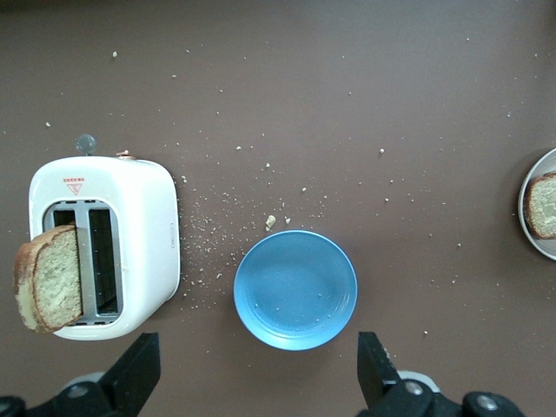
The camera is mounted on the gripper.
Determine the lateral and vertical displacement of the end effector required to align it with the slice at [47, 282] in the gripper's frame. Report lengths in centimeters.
It's 23.3 cm left and 2.7 cm down.
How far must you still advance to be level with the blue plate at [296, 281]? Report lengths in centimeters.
38.4 cm in the pointing direction.
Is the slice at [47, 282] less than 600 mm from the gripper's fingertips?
yes
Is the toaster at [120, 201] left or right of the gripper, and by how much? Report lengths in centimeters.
I'd say 17.4 cm left.
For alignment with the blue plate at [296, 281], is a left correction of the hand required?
no
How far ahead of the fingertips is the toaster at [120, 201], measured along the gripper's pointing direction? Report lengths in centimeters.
I'd say 22.6 cm.
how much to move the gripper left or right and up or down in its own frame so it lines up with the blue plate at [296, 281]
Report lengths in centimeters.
You'd move 3.6 cm right and 8.6 cm down.
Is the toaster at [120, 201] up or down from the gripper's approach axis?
Move up.
